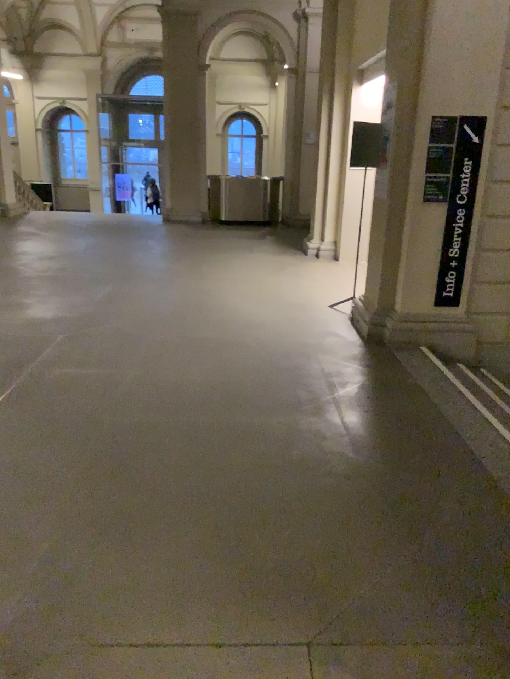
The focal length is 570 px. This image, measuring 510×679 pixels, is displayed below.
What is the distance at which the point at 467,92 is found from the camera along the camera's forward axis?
428cm

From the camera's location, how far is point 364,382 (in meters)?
3.99

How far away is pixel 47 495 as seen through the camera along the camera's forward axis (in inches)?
102

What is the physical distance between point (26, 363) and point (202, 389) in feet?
4.48

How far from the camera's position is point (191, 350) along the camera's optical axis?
4508 mm

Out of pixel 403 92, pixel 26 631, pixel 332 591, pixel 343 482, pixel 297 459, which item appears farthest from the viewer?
pixel 403 92

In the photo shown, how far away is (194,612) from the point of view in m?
1.97

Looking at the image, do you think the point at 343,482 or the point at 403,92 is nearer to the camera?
the point at 343,482

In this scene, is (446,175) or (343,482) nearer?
(343,482)

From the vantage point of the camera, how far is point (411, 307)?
4.80 m

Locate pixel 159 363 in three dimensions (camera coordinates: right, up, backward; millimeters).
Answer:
(-705, -234, -4227)

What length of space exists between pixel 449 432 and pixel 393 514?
0.96 meters

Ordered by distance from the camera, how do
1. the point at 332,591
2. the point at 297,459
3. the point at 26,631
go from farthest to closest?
1. the point at 297,459
2. the point at 332,591
3. the point at 26,631

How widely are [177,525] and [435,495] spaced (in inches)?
47.7

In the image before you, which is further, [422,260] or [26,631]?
[422,260]

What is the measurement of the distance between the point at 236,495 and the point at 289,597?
2.17ft

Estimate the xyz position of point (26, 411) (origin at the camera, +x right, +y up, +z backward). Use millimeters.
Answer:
(-1365, -476, -3404)

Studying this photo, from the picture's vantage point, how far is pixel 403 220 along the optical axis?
15.2ft

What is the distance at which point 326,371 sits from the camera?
13.7ft

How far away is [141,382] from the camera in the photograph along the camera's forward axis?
3.89 meters

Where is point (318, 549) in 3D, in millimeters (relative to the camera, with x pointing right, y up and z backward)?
(264, -884, -2307)

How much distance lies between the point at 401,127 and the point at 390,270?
45.4 inches

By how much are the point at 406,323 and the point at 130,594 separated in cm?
346
